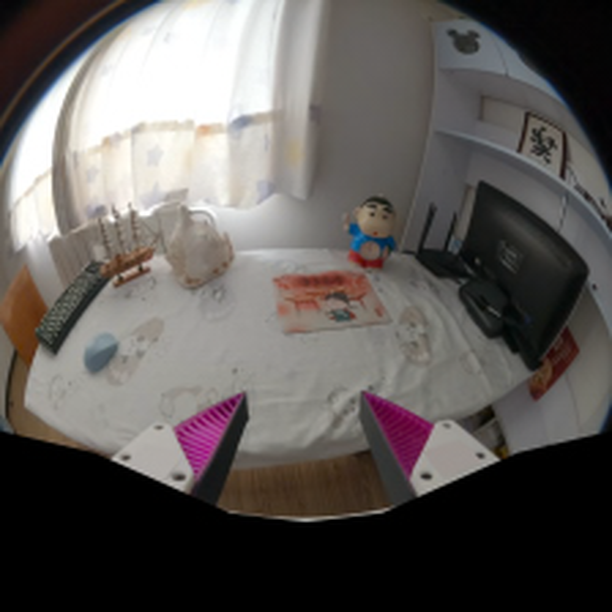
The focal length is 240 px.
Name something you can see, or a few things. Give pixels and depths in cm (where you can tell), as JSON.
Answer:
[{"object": "white tablecloth", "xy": [274, 370], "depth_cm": 41.8}, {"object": "dark monitor", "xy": [520, 280]}, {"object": "magazine", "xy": [329, 296], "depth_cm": 58.9}, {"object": "small pale mouse", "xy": [102, 351]}, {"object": "clear glass vessel", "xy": [198, 241]}, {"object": "dark keyboard", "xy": [75, 301]}]

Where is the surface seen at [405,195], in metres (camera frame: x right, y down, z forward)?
(0.421, -0.464, 0.874)

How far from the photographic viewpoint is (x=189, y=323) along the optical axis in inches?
18.37

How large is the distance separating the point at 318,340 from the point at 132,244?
1.810 ft

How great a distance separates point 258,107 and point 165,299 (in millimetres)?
600

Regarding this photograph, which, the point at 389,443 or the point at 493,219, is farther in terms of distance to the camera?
the point at 493,219

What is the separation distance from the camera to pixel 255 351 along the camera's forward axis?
44.3 centimetres

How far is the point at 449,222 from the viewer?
0.93 m

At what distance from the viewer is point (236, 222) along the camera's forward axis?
2.857ft

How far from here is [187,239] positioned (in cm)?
51.6

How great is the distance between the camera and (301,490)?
2.665ft

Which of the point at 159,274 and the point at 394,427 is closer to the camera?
the point at 394,427

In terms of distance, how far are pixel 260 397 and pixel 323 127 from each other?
0.84 m

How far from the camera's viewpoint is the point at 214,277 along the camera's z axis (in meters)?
0.59

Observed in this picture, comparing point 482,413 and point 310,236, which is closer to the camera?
point 482,413

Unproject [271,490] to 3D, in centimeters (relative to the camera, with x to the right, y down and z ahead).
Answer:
(-15.0, 80.8, 79.6)

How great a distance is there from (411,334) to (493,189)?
0.53 meters

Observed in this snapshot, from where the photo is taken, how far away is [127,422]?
0.28 meters
